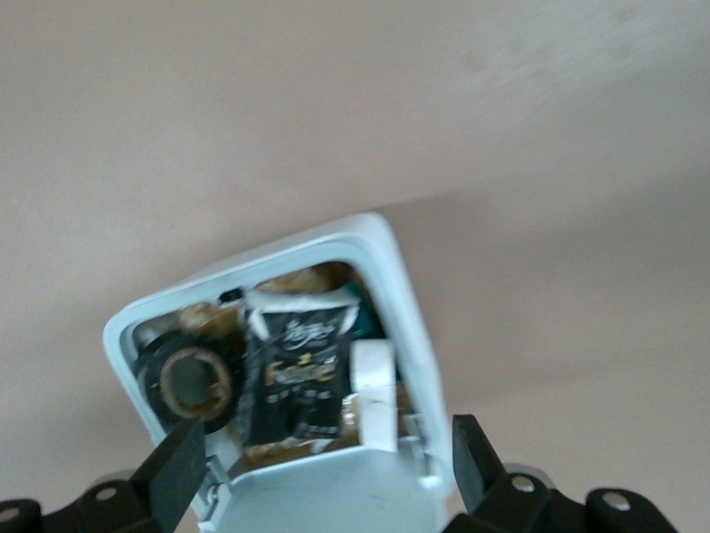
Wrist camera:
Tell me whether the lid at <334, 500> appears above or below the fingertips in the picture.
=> below
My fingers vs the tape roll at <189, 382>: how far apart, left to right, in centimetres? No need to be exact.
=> 8 centimetres left
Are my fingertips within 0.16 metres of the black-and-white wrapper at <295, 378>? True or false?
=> true
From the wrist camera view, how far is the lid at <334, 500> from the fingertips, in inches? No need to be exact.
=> about 4 inches
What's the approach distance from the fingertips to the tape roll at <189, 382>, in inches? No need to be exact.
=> about 3 inches
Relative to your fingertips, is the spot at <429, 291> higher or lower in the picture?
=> higher
